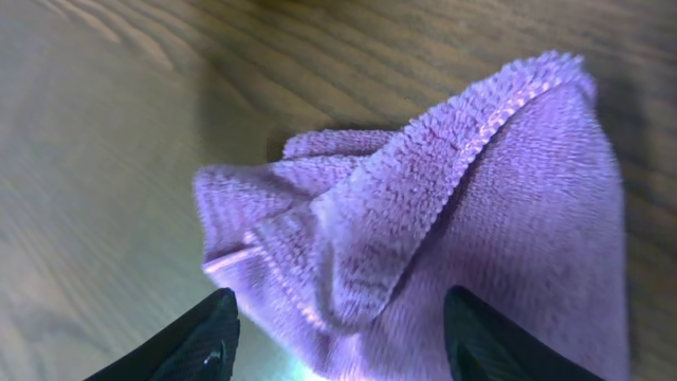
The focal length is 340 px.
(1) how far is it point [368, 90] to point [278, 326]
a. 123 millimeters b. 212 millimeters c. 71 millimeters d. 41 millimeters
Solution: a. 123 millimeters
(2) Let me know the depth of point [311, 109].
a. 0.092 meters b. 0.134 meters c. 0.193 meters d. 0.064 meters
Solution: c. 0.193 meters
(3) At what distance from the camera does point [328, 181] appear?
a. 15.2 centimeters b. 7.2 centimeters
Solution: a. 15.2 centimeters
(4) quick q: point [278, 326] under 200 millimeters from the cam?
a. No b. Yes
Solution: b. Yes
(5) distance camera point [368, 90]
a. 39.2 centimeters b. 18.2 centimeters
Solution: b. 18.2 centimeters
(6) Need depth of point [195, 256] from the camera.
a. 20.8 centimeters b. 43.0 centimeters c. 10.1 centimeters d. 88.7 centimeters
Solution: a. 20.8 centimeters
